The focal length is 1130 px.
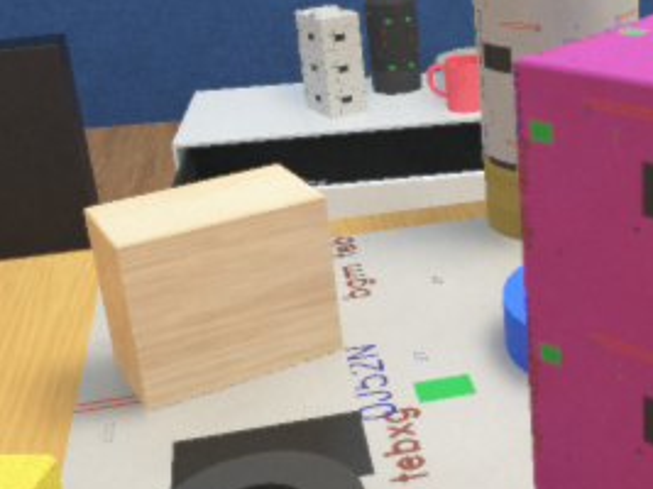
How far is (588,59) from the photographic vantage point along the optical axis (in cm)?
23.7

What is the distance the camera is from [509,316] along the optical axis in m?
0.483

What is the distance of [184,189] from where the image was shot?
1.690 ft

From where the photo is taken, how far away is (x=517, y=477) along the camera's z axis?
41.1cm

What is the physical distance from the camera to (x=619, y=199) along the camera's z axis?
232 mm

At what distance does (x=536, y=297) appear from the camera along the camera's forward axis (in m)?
0.262

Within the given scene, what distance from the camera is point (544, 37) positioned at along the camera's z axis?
21.98 inches

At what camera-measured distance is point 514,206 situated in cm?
60.6
